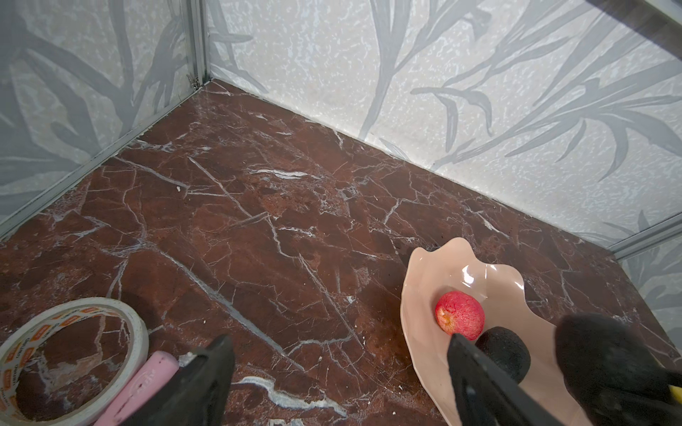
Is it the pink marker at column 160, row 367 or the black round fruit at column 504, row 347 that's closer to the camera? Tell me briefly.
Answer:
The pink marker, by the look of it.
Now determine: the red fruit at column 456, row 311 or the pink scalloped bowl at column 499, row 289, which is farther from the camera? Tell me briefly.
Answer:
I think the pink scalloped bowl.
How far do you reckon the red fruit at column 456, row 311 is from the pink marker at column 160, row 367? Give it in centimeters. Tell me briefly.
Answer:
Around 32.4 centimeters.
